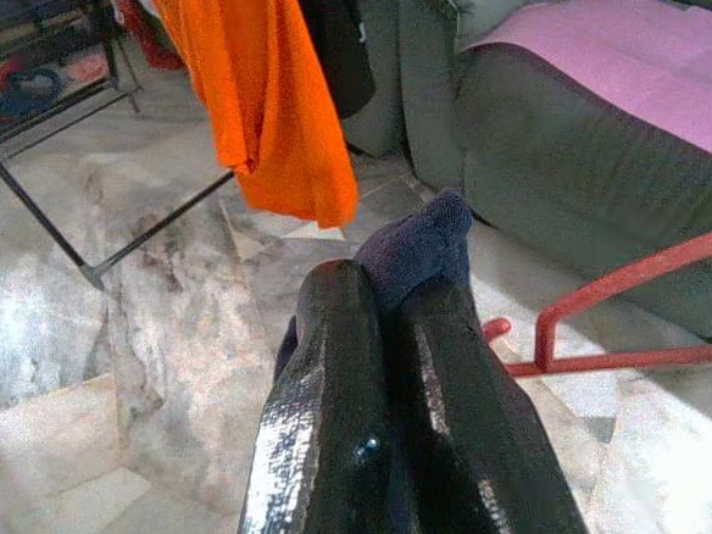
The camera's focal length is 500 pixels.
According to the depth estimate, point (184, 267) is 43 inches from the camera.
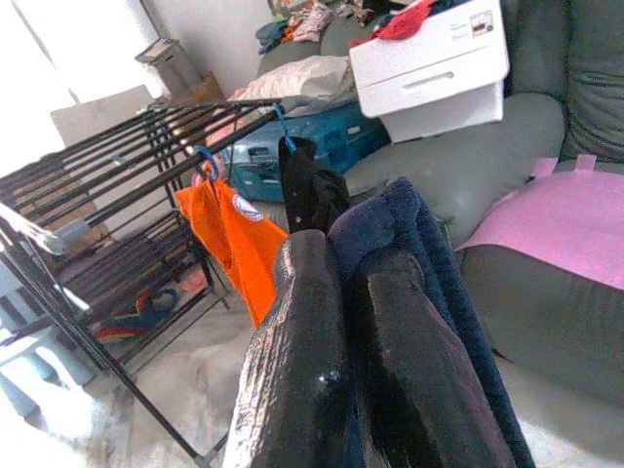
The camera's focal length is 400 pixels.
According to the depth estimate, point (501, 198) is 36 inches from the camera.
